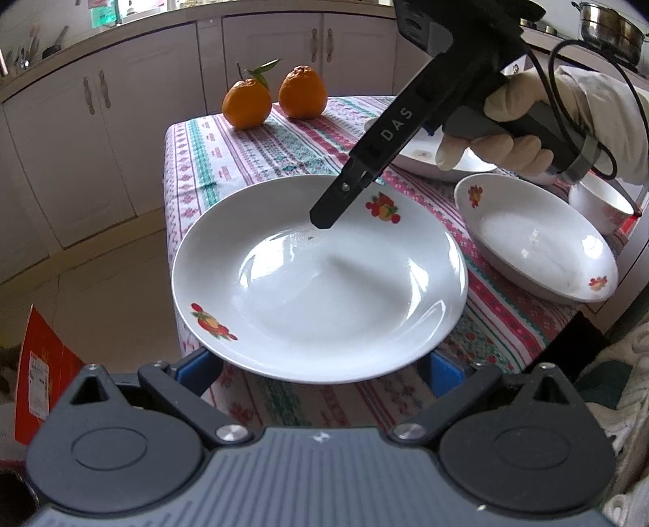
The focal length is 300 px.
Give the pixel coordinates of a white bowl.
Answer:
(600, 207)

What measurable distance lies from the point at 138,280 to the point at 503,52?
115.0 centimetres

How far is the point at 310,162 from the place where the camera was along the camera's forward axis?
1.111ft

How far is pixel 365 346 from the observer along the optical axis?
15.6 cm

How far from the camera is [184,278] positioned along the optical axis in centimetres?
15.6

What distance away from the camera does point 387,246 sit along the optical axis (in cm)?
20.9

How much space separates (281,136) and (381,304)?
1.056 feet

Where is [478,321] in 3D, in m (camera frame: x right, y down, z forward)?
(0.108, 0.033, 0.186)

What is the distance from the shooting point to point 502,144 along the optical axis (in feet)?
0.53

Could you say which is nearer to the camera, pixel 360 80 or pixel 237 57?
pixel 237 57

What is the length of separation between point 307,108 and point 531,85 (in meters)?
0.37

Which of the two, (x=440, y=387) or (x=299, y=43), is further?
(x=299, y=43)

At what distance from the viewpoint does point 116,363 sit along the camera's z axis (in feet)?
2.40

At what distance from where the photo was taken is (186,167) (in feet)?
1.11

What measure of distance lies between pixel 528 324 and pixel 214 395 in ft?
0.70

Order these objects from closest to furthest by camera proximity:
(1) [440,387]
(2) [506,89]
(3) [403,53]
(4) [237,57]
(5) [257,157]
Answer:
(1) [440,387], (2) [506,89], (5) [257,157], (4) [237,57], (3) [403,53]

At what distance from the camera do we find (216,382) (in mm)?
154

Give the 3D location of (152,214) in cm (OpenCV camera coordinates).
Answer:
(-67.6, -23.2, 106.1)
